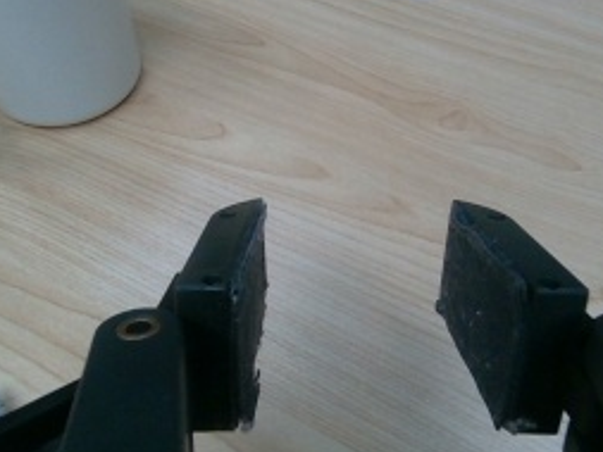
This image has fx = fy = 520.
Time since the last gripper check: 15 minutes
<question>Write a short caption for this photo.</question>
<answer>An open black gripper hovers over a light wooden surface.</answer>
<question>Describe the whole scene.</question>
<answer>Two black gripper fingers are held open above a light surface with a wood grain pattern. A pale, rounded object, only partly in view, stands in the upper left corner. There is nothing between the fingers.</answer>
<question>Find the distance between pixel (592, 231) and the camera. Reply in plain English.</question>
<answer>The camera is 8.1 inches from pixel (592, 231).</answer>
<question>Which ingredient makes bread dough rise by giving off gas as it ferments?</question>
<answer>Yeast</answer>
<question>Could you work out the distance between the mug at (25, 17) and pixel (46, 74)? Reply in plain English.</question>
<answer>It's about 1.0 inches.</answer>
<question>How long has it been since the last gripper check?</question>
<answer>It has been 15 minutes since the last gripper check.</answer>
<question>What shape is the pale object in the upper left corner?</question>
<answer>It looks rounded, like a cylinder.</answer>
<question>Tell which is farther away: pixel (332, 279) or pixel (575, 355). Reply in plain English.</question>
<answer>I think pixel (332, 279).</answer>
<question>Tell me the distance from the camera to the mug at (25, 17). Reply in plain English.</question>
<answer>Somewhere near 7.2 inches.</answer>
